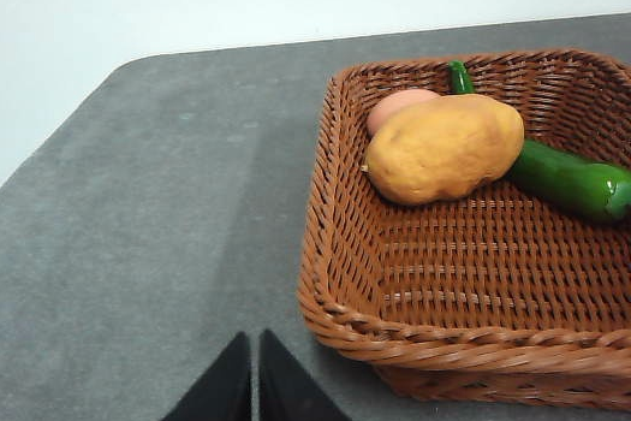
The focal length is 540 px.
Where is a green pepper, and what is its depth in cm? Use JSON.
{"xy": [565, 178], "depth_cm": 30.7}
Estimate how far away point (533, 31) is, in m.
0.626
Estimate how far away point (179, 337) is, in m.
0.289
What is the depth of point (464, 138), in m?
0.310
